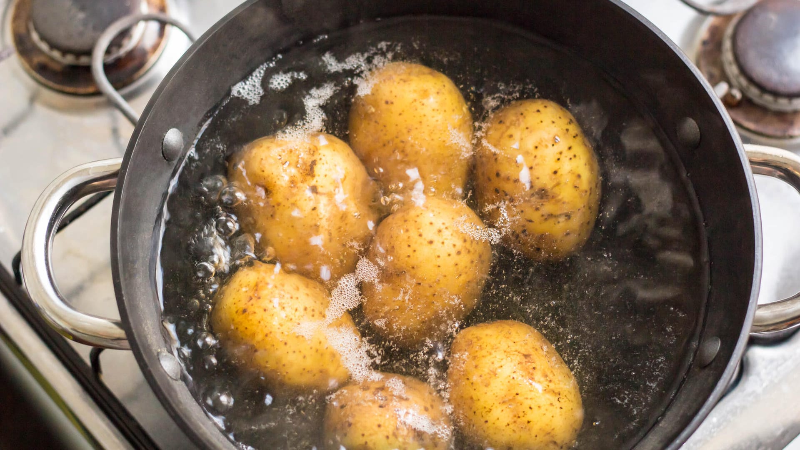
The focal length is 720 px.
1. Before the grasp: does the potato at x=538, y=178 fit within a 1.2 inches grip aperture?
No
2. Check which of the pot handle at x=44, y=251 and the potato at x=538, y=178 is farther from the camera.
The potato, it's more distant.
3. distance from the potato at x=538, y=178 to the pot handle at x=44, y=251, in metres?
That's roughly 0.224 metres.
